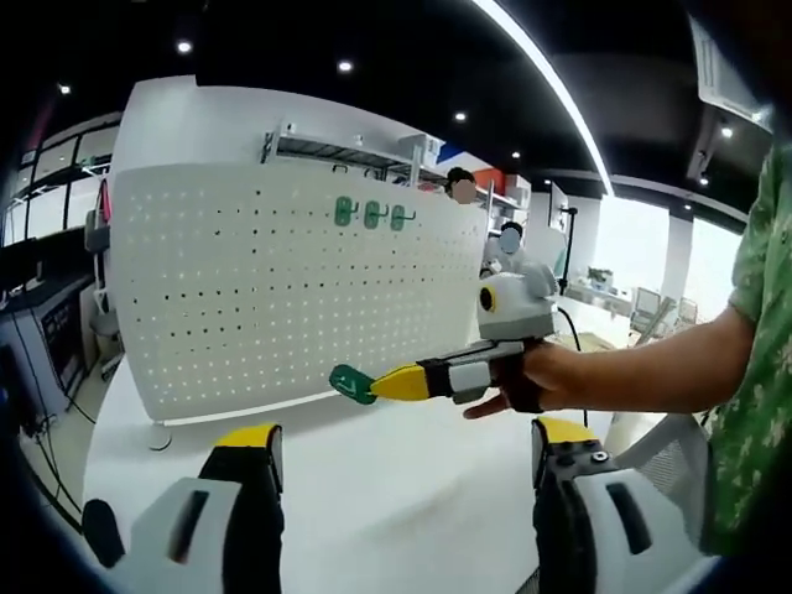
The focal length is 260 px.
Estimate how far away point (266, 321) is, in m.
0.336
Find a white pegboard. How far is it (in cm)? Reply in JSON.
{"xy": [285, 279], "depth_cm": 33.8}
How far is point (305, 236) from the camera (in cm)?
33.9
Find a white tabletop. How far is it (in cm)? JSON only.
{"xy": [371, 477], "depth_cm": 28.2}
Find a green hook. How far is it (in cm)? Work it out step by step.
Position in the image: (352, 384)
Opposite edges: (332, 372), (375, 396)
Apparent size = √((375 − 332)² + (396 − 372)²) = 49 px
Physical size ≈ 4.1 cm
Depth = focal length × physical size / apparent size = 260 × 4.1 / 49 = 21.8 cm
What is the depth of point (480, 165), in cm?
410.1
